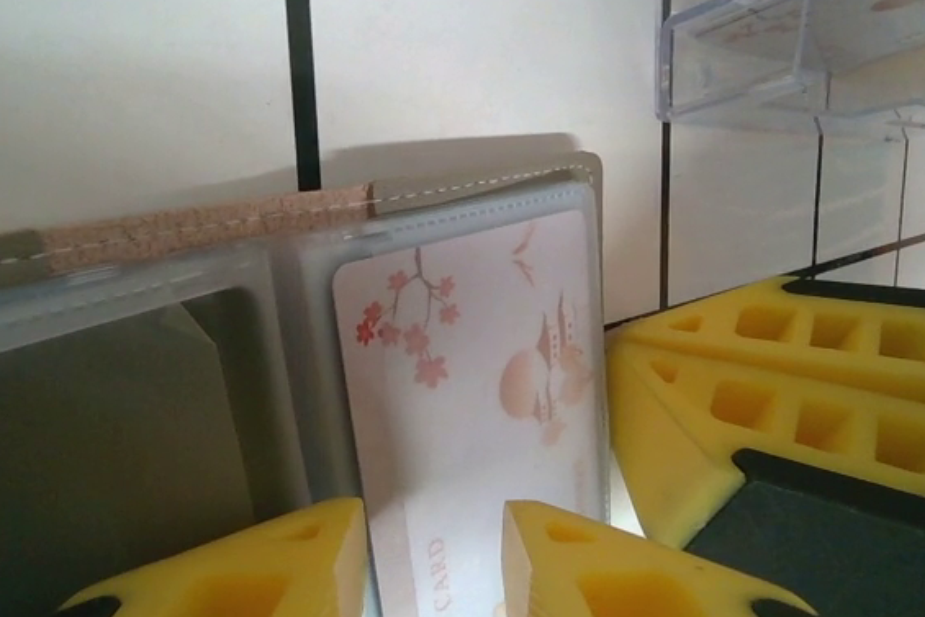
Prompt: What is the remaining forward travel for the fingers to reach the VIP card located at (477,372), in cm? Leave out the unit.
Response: 2.1

